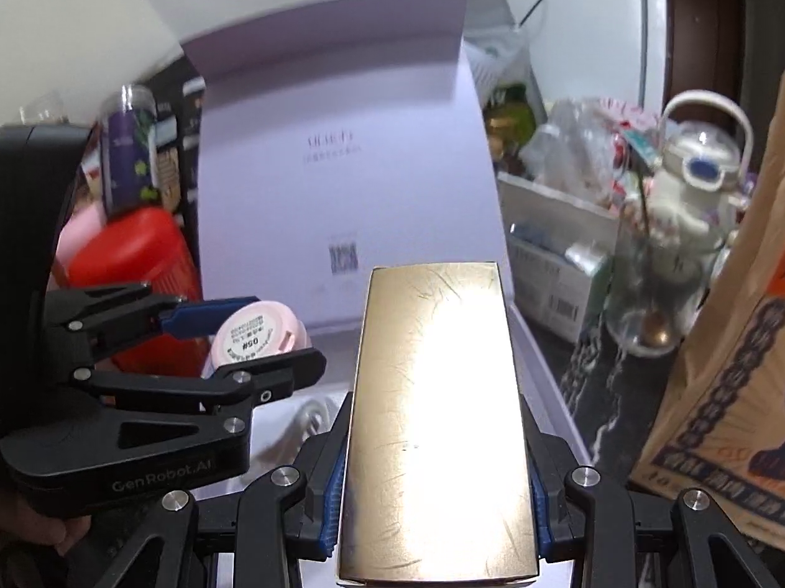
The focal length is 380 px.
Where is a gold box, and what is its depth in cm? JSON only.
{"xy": [435, 509], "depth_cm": 7.7}
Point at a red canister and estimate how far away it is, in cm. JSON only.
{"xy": [141, 246], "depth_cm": 19.3}
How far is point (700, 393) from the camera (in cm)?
14.3
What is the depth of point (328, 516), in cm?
7.0
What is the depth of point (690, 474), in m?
0.166
